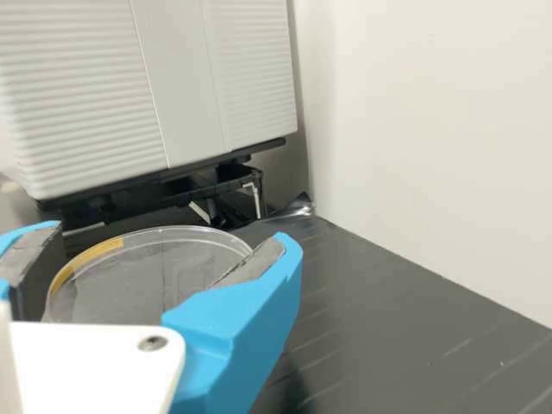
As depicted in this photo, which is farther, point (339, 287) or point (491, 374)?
point (339, 287)

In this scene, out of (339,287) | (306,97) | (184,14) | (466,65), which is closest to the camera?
(339,287)

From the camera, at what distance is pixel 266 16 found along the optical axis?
43.5 centimetres

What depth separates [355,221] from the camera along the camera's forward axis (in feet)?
1.64

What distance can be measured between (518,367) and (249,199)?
1.649ft

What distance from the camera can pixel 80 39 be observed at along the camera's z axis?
0.33 metres

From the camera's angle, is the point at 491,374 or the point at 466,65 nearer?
the point at 491,374

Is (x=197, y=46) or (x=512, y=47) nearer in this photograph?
(x=512, y=47)

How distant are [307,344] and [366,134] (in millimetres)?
296

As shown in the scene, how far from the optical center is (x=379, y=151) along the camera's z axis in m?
0.42

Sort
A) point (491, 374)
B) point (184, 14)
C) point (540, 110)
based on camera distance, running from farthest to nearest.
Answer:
point (184, 14) > point (540, 110) > point (491, 374)

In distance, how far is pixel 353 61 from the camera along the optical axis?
41.5 cm

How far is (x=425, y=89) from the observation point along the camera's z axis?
0.35m

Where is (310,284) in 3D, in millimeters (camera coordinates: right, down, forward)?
(21, 48, 237)

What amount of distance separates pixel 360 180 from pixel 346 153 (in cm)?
3.7

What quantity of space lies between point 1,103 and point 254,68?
0.809ft

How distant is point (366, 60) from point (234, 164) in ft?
0.77

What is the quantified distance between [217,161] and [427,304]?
1.083ft

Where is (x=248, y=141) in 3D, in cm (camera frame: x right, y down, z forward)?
(-3.2, -7.8, 46.7)

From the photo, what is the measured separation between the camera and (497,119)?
305 millimetres

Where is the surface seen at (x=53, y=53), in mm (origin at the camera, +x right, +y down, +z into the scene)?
(-184, -126, 324)

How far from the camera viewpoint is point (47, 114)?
0.33 m

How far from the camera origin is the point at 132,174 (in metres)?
0.39
